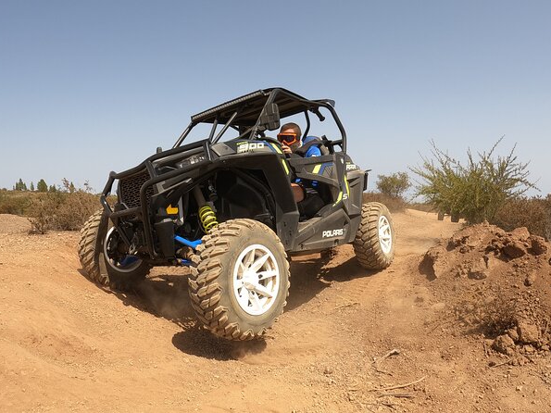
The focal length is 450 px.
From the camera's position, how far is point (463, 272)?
537cm

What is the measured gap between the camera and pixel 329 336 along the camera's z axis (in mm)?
4868

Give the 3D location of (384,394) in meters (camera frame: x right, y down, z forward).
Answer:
(0.82, 1.41, 3.36)

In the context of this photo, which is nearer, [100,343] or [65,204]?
[100,343]

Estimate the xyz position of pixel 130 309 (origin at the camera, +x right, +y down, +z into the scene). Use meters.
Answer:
(-1.54, 1.10, 4.75)

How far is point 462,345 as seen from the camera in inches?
156

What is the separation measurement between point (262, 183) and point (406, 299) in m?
2.30

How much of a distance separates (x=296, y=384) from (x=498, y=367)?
1595 mm

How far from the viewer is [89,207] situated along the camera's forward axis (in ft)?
36.0

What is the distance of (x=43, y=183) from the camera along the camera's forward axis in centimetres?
3120

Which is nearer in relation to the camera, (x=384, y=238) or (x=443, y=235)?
(x=384, y=238)

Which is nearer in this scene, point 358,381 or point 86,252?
point 358,381

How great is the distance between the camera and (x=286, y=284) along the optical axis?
4.34m

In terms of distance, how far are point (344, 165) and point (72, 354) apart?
4080 millimetres

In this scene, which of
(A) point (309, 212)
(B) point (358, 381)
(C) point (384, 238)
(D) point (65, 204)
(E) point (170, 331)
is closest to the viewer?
(B) point (358, 381)

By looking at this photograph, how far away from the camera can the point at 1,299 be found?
12.9 ft

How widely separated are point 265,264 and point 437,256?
285 cm

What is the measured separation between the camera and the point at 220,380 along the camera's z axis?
3460mm

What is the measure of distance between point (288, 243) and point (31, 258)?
337 centimetres

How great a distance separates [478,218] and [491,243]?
6.34 m

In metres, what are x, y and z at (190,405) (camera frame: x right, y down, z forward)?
(-0.55, 1.28, 2.89)

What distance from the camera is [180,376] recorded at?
341 cm

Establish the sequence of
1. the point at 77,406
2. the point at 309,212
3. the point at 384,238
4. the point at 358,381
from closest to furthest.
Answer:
the point at 77,406, the point at 358,381, the point at 309,212, the point at 384,238
